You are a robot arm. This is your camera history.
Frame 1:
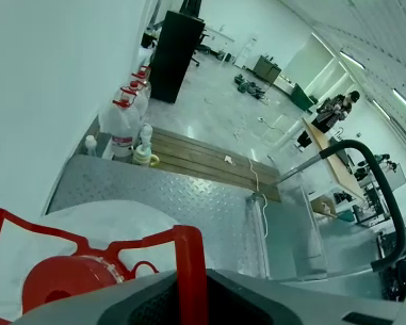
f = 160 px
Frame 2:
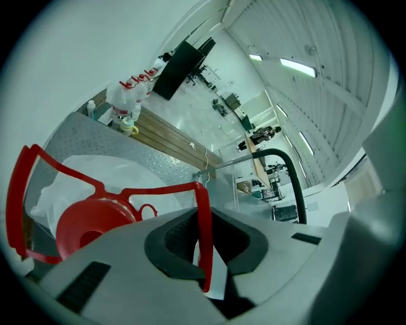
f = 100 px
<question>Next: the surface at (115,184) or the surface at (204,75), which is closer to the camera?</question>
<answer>I'd say the surface at (115,184).</answer>
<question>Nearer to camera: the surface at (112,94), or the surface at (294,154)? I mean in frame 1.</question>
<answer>The surface at (112,94) is the nearer one.</answer>
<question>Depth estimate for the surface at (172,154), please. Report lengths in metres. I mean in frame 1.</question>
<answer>That's 1.39 m.</answer>
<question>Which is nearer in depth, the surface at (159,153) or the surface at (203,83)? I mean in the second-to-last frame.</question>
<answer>The surface at (159,153) is in front.</answer>
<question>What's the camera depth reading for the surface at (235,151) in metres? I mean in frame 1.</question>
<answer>2.04 m or so.</answer>
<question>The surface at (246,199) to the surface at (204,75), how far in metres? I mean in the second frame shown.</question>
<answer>Just about 5.44 m.</answer>
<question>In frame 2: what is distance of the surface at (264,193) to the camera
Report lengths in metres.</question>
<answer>Somewhere near 2.78 m.</answer>
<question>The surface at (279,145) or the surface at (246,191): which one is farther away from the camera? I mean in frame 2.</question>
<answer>The surface at (279,145) is the more distant one.</answer>
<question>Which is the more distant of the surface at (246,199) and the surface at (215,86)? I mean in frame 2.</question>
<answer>The farther one is the surface at (215,86).</answer>
